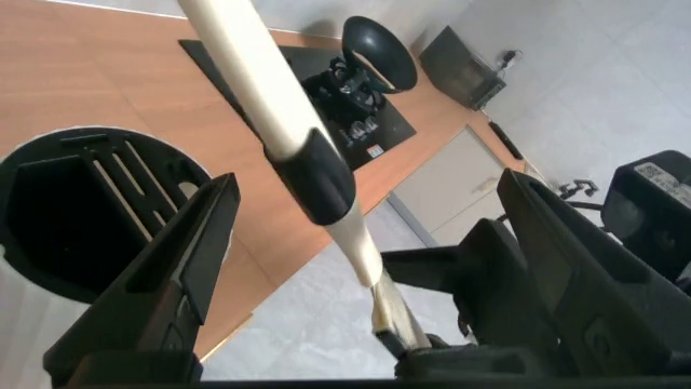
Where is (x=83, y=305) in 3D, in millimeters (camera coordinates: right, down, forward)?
(-132, 54, 175)

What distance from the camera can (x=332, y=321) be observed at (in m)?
1.599

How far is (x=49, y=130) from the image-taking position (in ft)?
1.386

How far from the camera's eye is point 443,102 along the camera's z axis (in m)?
1.669

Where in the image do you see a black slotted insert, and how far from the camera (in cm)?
(75,211), 21.1 cm

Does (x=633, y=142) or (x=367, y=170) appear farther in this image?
(x=633, y=142)

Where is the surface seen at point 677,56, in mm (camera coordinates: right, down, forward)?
(1533, -648, 1604)

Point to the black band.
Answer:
(322, 185)

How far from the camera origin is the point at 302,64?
967mm

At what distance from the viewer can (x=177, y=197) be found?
258mm

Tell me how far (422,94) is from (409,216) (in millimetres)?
843

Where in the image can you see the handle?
(283, 129)

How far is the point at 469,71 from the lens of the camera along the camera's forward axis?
5.556 feet

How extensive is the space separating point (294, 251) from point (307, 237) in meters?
0.050

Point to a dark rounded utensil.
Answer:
(371, 54)

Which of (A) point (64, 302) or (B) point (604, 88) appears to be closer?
(A) point (64, 302)

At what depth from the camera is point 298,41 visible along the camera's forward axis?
1.030 m

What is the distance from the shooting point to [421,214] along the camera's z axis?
83.51 inches

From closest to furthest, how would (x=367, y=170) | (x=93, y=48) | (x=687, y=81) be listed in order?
1. (x=93, y=48)
2. (x=367, y=170)
3. (x=687, y=81)

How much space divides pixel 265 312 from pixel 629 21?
2.108 meters

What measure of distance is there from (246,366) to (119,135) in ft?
3.801
